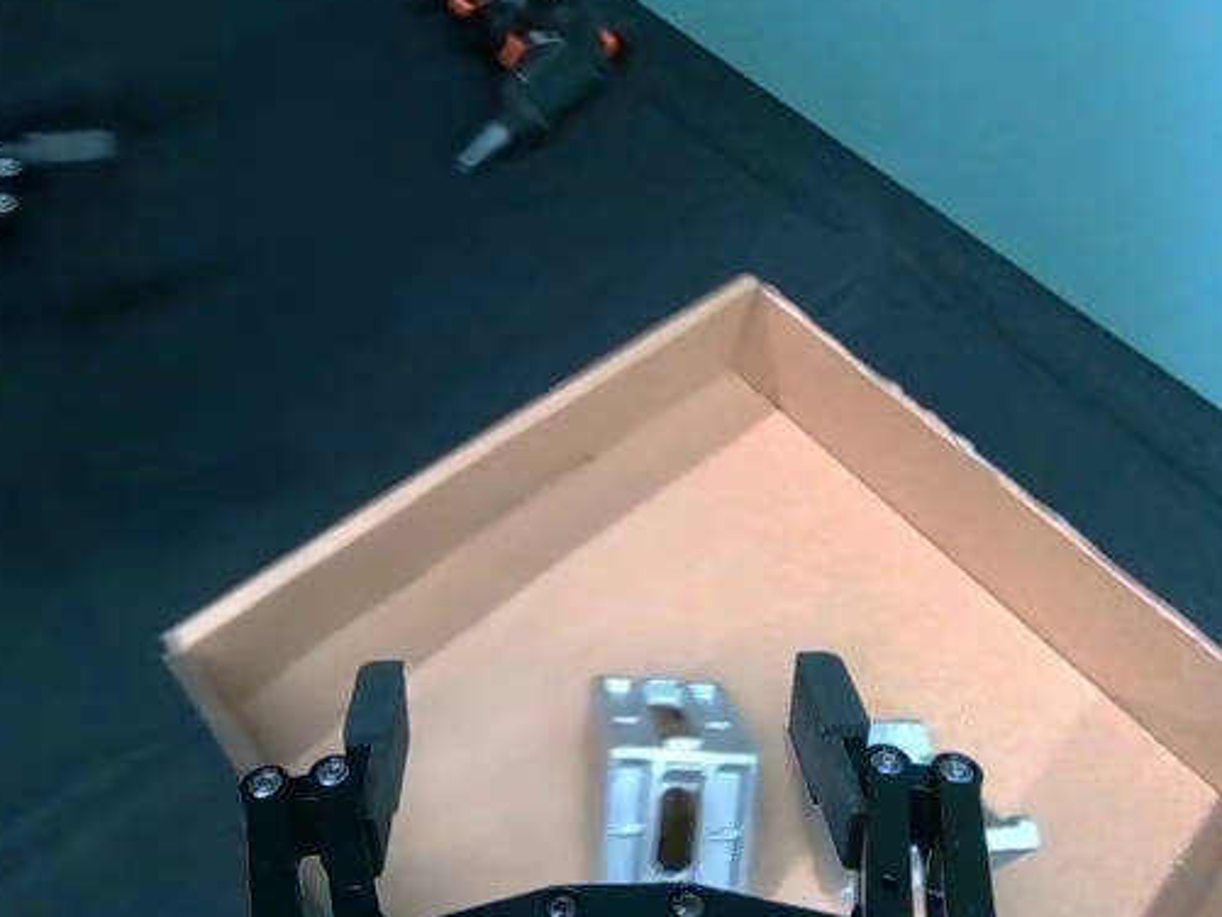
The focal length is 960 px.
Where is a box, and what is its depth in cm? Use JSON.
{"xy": [728, 501], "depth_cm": 29.6}
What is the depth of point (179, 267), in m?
0.338
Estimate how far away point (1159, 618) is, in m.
0.245
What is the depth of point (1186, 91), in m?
0.544
